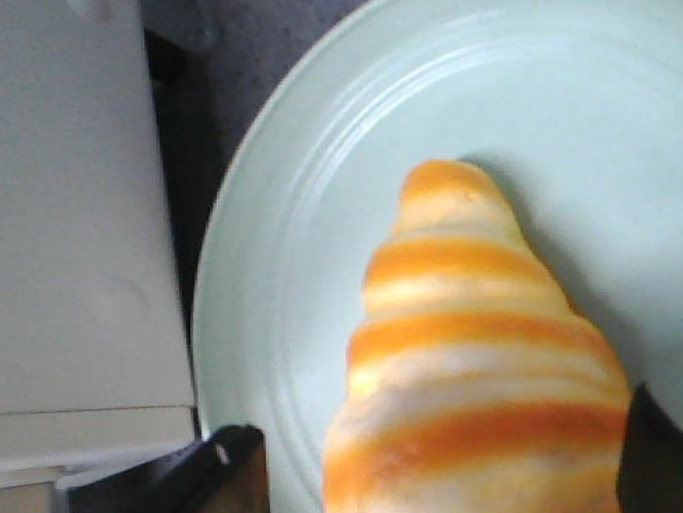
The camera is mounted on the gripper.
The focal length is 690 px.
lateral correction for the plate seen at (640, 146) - right
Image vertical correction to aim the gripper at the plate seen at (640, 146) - up
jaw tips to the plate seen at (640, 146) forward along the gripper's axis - 92 mm
